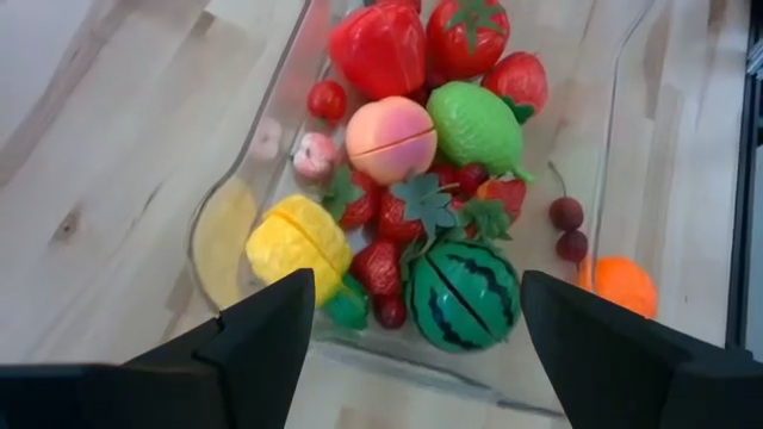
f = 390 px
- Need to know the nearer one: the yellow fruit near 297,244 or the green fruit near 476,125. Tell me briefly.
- The yellow fruit, by the look of it.
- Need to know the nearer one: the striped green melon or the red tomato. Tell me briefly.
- The striped green melon, by the look of it.
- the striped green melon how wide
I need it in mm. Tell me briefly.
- About 57 mm, judging by the image.
